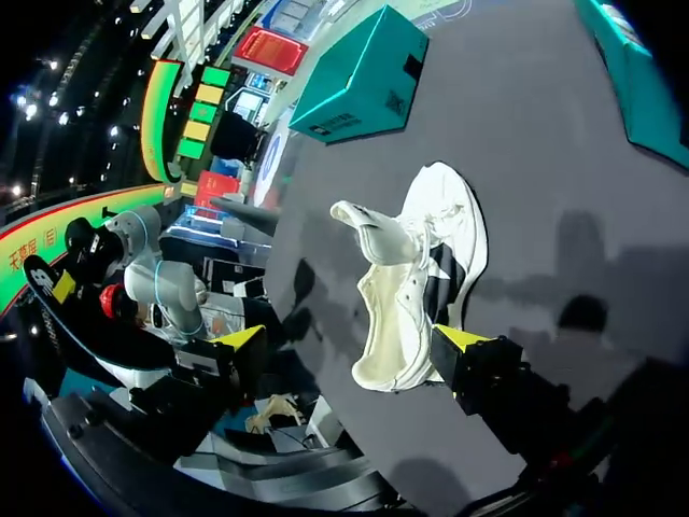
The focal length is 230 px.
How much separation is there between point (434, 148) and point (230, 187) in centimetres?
695.0

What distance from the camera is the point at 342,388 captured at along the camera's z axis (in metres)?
0.409

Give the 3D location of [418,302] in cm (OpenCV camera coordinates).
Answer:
(6.4, 5.0, 20.0)

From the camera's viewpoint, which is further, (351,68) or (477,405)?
(351,68)

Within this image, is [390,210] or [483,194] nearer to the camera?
[483,194]

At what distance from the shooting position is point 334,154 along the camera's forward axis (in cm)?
62.8

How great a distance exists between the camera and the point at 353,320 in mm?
426

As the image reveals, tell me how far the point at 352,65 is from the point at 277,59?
7.153 metres

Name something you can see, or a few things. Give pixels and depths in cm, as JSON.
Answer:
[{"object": "shoe", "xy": [415, 284], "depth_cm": 20.4}]

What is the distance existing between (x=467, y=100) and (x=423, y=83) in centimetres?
13.8

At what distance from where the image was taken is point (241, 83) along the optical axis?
5.410 m

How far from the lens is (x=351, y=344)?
0.417 m

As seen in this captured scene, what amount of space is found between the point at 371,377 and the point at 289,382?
2694 mm

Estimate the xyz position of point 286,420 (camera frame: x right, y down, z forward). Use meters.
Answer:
(-0.541, 1.503, 1.509)

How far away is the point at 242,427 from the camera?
1.562 metres

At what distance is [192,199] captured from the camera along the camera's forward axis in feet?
19.960

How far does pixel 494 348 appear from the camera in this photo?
0.065 meters

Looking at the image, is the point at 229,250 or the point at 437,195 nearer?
the point at 437,195
